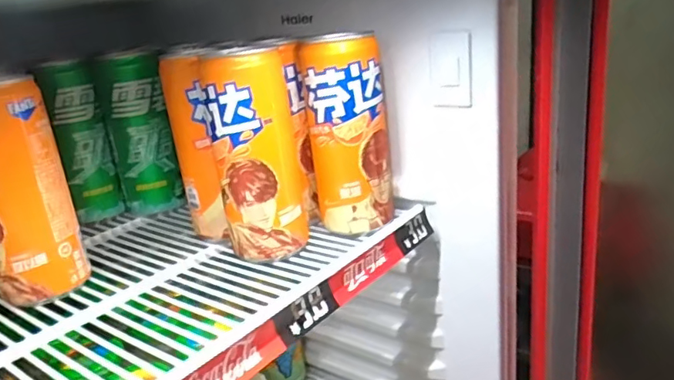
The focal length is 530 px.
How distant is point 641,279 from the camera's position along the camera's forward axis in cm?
150.9

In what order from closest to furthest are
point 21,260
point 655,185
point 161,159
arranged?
point 21,260, point 161,159, point 655,185

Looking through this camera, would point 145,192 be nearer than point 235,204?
No

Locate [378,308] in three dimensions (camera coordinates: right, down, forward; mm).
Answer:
(39, 111, 497)

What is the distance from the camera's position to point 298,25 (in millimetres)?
456

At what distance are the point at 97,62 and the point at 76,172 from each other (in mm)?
98

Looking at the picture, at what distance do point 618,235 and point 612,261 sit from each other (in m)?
0.091

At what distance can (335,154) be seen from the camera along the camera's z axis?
37.7 cm

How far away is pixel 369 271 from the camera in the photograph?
0.362 metres

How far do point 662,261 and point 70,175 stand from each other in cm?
147.2

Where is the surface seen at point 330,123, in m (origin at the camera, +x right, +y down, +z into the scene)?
(-0.005, -0.046, 0.370)

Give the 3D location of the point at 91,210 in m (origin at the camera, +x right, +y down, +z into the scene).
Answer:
(-0.222, 0.018, 0.482)

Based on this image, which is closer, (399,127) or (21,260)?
(21,260)

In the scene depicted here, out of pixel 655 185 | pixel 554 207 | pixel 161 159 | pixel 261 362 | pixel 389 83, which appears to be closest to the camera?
pixel 261 362

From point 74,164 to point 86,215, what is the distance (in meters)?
0.049

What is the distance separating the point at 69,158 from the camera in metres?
0.461

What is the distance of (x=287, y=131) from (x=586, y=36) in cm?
20.2

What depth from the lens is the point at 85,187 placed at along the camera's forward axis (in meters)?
0.477

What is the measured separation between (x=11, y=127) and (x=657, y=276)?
1.571 meters

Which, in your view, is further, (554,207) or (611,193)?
(611,193)

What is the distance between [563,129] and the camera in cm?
35.7

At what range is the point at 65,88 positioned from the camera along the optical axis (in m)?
0.450

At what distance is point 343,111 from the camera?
0.364 metres
